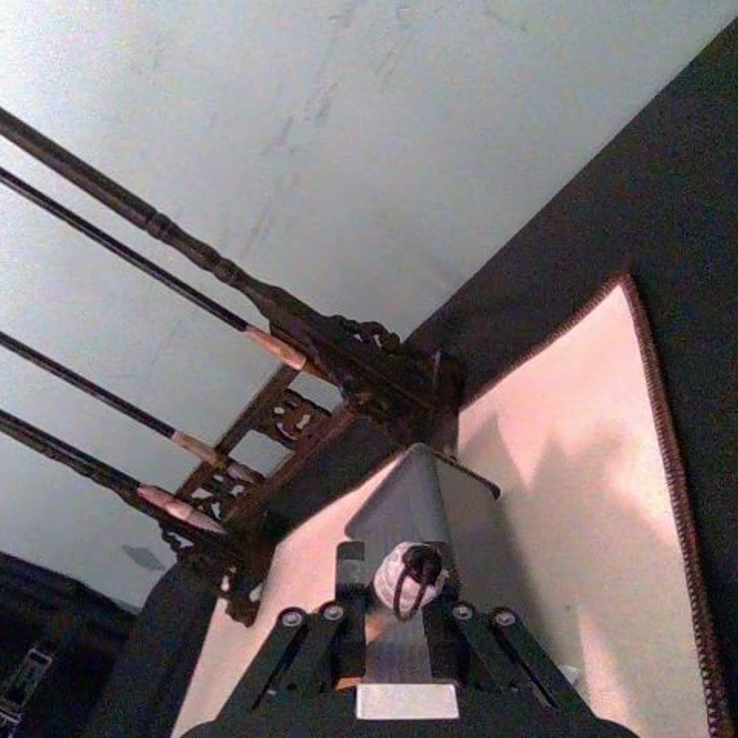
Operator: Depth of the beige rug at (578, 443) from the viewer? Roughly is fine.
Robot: around 26 centimeters
